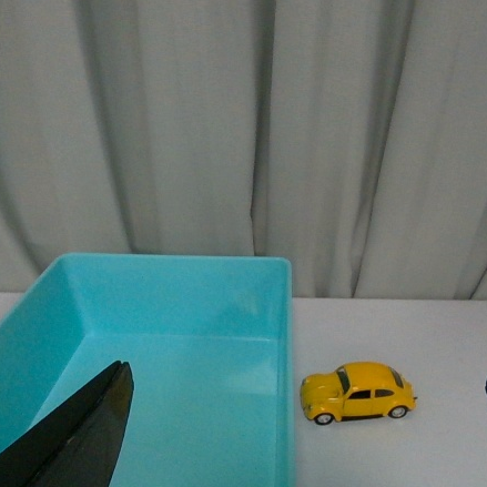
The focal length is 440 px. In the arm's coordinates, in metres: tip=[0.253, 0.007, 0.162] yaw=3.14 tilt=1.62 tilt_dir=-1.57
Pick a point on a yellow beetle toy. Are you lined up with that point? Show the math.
Yellow beetle toy: at (356, 392)
Spot straight below the gripper: below the picture
Gap right in the picture: about 0.078 m
Gap up in the picture: about 0.213 m
Picture right, in the arm's axes = (cos(yaw), sin(yaw)) = (cos(3.14), sin(3.14)) = (-1.000, 0.002)
Picture up, in the arm's axes = (-sin(yaw), cos(yaw)) = (-0.002, -1.000)
Move = gap right * picture right + gap up * picture up = 0.078 * (-1.000, 0.002) + 0.213 * (-0.002, -1.000) = (-0.078, -0.213) m
New position = tip + move = (0.253, 0.007) + (-0.078, -0.213) = (0.175, -0.206) m
Distance to move = sqrt((-0.078)^2 + (-0.213)^2) = 0.227 m
Lined up (within 0.02 m)? 0.227 >= 0.02, so no
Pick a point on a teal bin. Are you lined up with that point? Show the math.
Teal bin: at (42, 365)
Spot straight below the gripper: below the picture
Gap right in the picture: about -0.211 m
Gap up in the picture: about 0.249 m
Picture right, in the arm's axes = (cos(yaw), sin(yaw)) = (cos(3.14), sin(3.14)) = (-1.000, 0.002)
Picture up, in the arm's axes = (-sin(yaw), cos(yaw)) = (-0.002, -1.000)
Move = gap right * picture right + gap up * picture up = -0.211 * (-1.000, 0.002) + 0.249 * (-0.002, -1.000) = (0.211, -0.249) m
New position = tip + move = (0.253, 0.007) + (0.211, -0.249) = (0.464, -0.242) m
Distance to move = sqrt(0.211^2 + (-0.249)^2) = 0.326 m
Lined up (within 0.02 m)? 0.326 >= 0.02, so no
